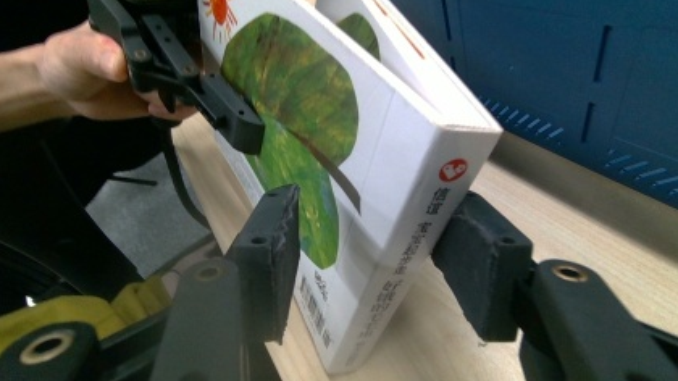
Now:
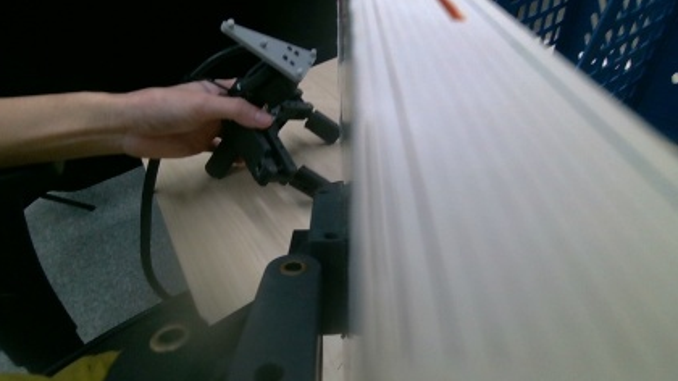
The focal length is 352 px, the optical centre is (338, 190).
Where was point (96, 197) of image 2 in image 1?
[156, 174]
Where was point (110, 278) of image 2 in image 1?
[181, 241]
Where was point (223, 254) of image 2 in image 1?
[228, 165]
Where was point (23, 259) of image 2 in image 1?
[68, 207]
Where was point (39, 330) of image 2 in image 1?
[102, 270]
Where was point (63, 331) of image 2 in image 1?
[124, 272]
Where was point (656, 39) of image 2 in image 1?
out of view
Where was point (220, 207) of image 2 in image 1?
hidden
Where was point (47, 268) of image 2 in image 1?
[129, 240]
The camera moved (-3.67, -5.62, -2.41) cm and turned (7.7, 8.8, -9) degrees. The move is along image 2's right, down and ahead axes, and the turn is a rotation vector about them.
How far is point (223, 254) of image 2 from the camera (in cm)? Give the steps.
In image 1: (228, 165)
Lens distortion: small
Corrected for the turn = (228, 165) rotated by (-7.7, -8.8, 9) degrees = (168, 190)
Disparity in y = 190 - 254 = -64 px
Pixels from centre = 190 - 190 = 0 px
Depth = (focal length · move down - pixels from centre · move ahead) / disparity = (352 · (-5.62) - 0 · (-2.41)) / (-64) = (-1978.24 - 0) / (-64) = -1978.24 / (-64) = 30.9 cm
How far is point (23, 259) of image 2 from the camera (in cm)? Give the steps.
In image 1: (68, 207)
Lens distortion: small
Corrected for the turn = (68, 207) rotated by (-7.7, -8.8, 9) degrees = (-36, 207)
Disparity in x = -36 - 23 = -59 px
Pixels from centre = -36 - 338 = -374 px
Depth = (focal length · move right - pixels from centre · move ahead) / disparity = (352 · (-3.67) - (-374) · (-2.41)) / (-59) = (-1291.84 - 901.34) / (-59) = -2193.18 / (-59) = 37.2 cm
